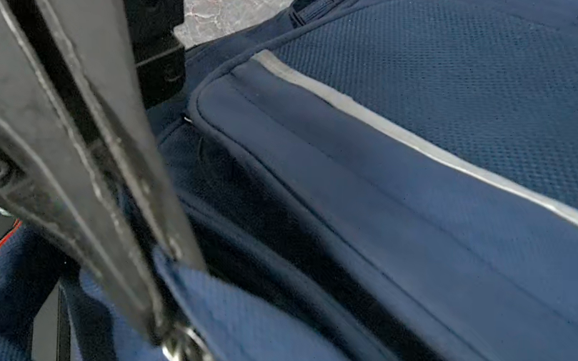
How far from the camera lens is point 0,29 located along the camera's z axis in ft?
0.263

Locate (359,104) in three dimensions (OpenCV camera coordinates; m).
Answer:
(0.026, -0.030, 0.202)

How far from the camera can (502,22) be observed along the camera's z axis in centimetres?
22.0

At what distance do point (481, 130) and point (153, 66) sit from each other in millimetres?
114

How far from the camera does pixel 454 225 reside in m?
0.144

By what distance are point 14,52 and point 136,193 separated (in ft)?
0.111

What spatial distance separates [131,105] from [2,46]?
26 mm

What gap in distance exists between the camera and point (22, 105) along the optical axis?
0.260 feet

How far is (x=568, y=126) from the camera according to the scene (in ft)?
0.561

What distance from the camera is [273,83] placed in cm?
21.8

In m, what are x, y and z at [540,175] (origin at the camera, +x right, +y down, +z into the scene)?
(0.072, -0.002, 0.157)

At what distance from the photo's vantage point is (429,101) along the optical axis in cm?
19.6

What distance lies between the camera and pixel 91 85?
3.38 inches

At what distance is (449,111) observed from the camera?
0.622ft

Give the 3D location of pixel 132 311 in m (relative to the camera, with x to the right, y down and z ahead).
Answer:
(-0.028, 0.021, 0.081)

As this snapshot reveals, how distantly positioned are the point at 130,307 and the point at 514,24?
0.655ft
